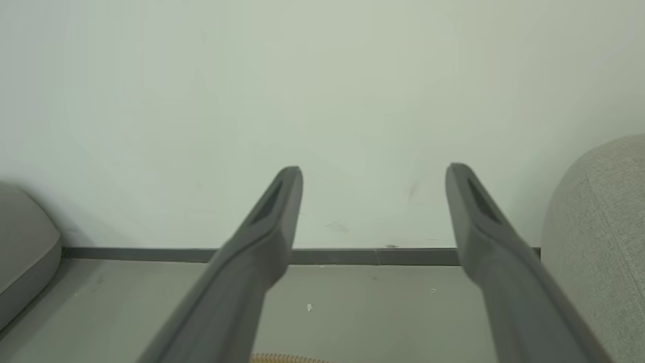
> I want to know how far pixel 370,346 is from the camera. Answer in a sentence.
Pixel 370,346 is at a depth of 64 centimetres.
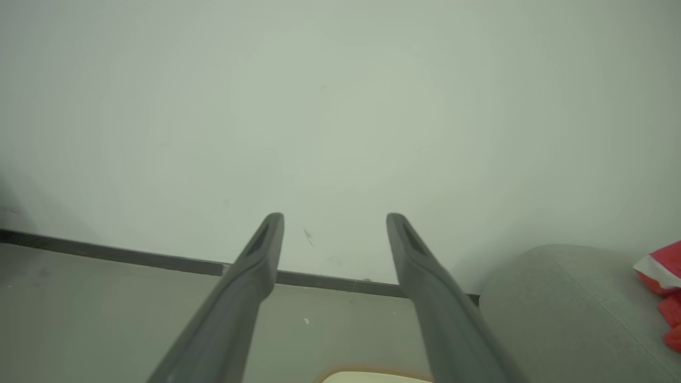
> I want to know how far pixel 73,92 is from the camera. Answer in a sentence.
Pixel 73,92 is at a depth of 47 centimetres.
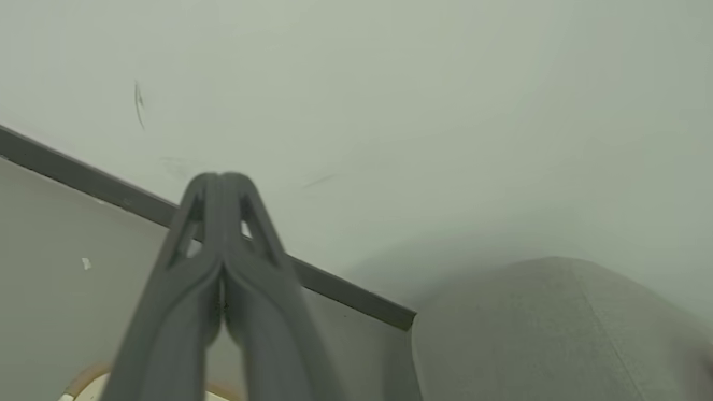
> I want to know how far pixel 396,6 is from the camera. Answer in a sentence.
Pixel 396,6 is at a depth of 55 centimetres.
